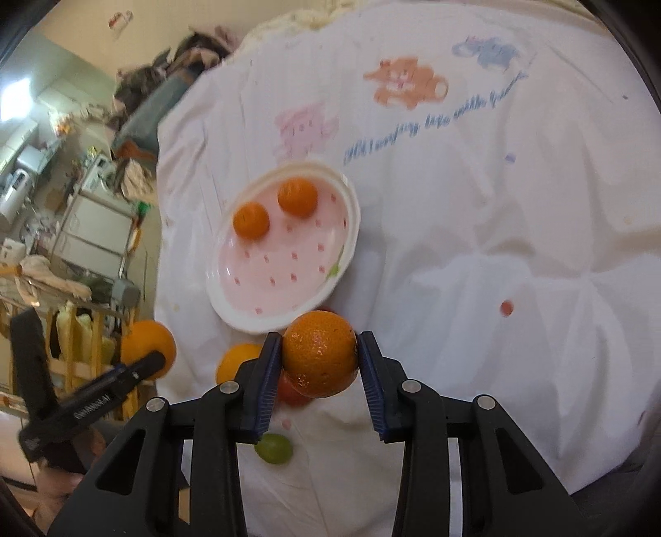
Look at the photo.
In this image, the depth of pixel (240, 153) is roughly 38.3cm.
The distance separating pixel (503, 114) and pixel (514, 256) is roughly 16.2cm.
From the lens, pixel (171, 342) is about 21.2cm away.
